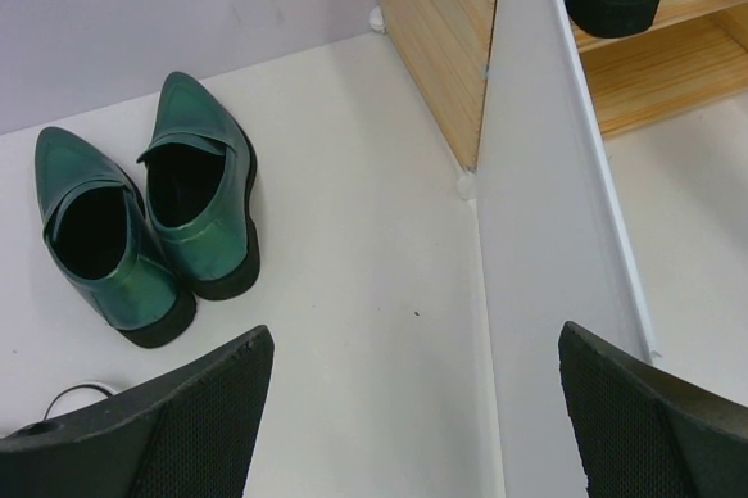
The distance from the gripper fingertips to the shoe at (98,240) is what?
44.1 cm.
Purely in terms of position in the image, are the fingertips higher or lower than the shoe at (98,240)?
Lower.
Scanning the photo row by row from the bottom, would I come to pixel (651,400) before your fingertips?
Yes.
